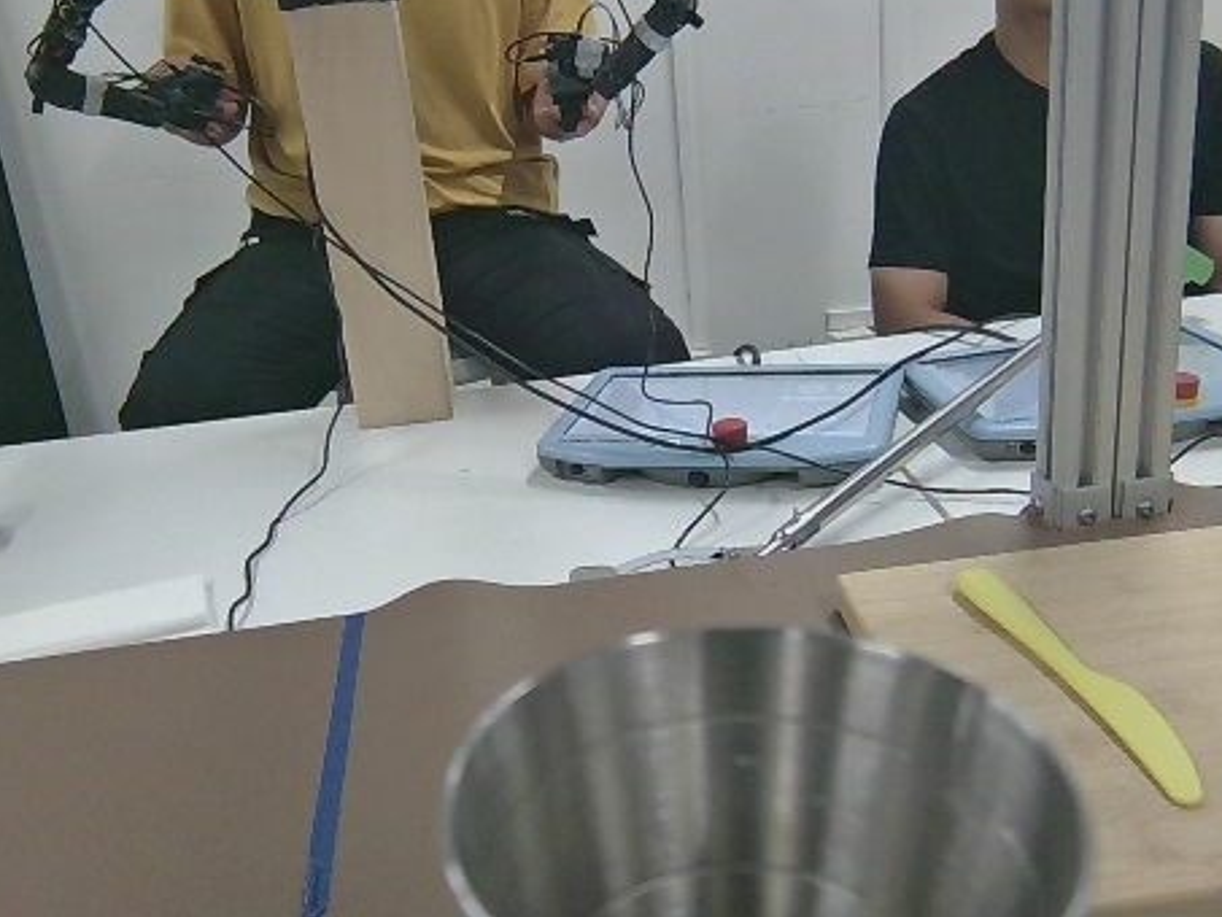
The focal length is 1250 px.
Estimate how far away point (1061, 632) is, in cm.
53.6
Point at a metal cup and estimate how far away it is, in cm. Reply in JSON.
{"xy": [753, 861], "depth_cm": 20.9}
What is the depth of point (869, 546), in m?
0.658
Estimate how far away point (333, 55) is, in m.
1.121
